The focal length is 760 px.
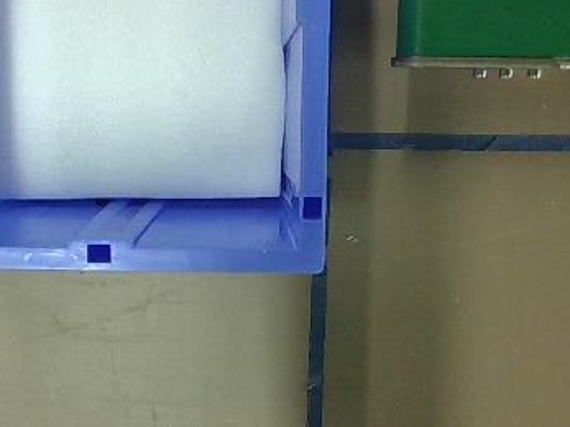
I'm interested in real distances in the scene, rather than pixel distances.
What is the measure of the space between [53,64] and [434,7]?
20.7cm

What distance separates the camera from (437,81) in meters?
0.464

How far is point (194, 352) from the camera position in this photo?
48.3cm

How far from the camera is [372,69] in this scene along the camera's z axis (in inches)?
18.16

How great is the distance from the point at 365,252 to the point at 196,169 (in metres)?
0.121

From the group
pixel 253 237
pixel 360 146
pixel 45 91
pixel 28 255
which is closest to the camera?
pixel 28 255

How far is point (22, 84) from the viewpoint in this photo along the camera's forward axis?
419 mm

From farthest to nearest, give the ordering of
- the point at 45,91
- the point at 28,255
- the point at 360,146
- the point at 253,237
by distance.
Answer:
1. the point at 360,146
2. the point at 45,91
3. the point at 253,237
4. the point at 28,255

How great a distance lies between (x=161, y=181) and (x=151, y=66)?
0.064 m

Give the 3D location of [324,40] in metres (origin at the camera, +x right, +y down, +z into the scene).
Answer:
(0.016, -0.073, 0.324)

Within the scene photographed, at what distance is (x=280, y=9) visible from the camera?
42.3 cm

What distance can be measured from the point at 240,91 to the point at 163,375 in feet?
0.622

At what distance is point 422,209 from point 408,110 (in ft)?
0.201

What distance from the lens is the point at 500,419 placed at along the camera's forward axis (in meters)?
0.497

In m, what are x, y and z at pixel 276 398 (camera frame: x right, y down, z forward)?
(-0.005, 0.119, 0.489)

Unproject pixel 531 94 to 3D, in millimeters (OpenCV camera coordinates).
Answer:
(148, -72, 467)

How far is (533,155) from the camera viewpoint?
473 mm

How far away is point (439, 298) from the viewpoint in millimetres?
484

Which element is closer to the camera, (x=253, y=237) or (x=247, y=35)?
(x=253, y=237)

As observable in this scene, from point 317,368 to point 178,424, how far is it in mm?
98

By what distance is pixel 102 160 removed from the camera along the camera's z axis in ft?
1.400

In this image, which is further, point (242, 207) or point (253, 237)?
point (242, 207)

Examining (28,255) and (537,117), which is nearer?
(28,255)
